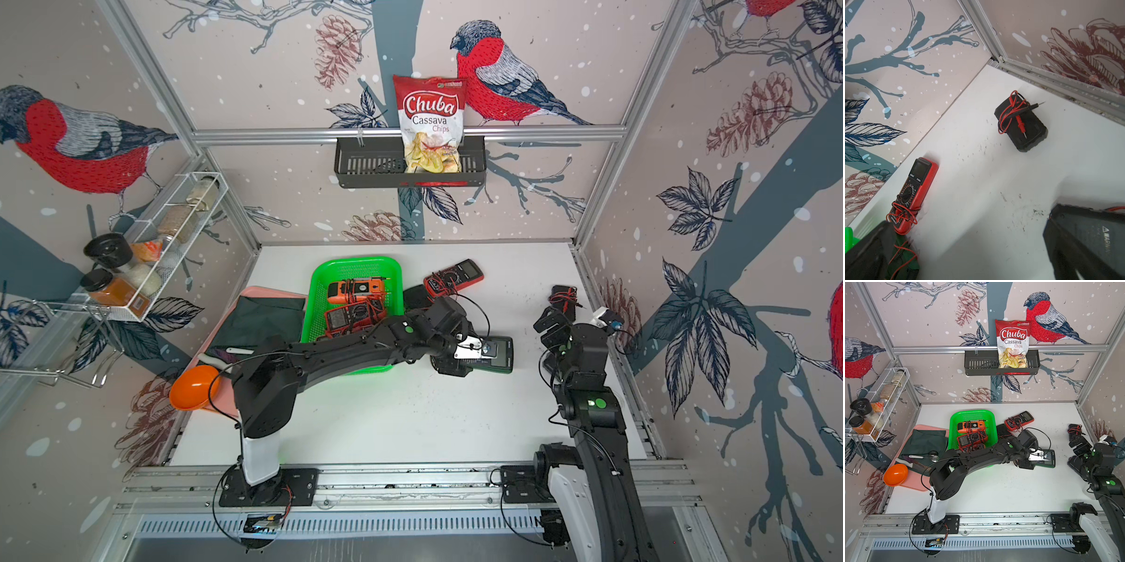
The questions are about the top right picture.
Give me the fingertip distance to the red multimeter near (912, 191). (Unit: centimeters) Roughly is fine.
approximately 39 centimetres
